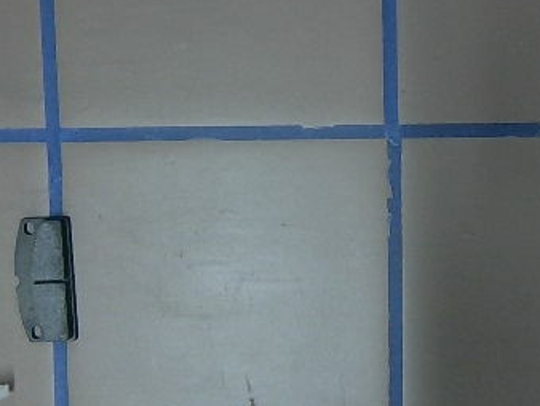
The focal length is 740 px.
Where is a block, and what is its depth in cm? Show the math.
Position in the image: (45, 278)
Edges: (42, 216), (48, 342)
Span in the image = √((48 - 42)² + (342 - 216)²) = 126 px
Physical span ≈ 9.0 cm
Distance = focal length × physical span / span in the image = 740 × 9.0 / 126 = 52.9 cm
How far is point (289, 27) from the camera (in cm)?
51.6
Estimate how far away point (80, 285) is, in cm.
53.0
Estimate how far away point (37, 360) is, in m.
0.534
